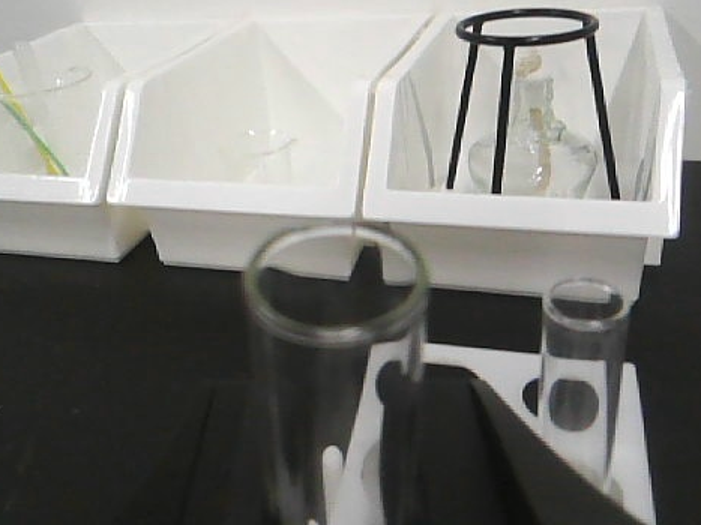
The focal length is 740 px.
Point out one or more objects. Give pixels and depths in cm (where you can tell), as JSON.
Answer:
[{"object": "test tube", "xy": [335, 351], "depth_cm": 8.4}, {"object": "rack", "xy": [629, 417]}]

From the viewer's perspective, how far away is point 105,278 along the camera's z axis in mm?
473

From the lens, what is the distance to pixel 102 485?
315 mm

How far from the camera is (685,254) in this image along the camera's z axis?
17.52 inches

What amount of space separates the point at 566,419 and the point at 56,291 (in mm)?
384

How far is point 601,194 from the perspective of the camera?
493 mm

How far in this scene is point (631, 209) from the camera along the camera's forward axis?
0.357 metres

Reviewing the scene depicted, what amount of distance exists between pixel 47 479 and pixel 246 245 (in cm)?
17.9

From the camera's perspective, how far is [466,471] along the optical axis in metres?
0.089

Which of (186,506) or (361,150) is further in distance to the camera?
(361,150)

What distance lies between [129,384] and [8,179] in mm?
175

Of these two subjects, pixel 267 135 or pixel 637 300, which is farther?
pixel 267 135

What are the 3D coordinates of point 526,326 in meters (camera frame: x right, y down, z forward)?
(0.092, 0.033, 0.393)

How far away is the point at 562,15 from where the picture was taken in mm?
456

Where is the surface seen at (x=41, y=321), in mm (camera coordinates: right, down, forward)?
(-180, 34, 432)

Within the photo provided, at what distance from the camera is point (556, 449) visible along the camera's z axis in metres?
0.177

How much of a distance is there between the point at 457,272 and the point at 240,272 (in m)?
0.136

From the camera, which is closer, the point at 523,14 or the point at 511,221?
the point at 511,221
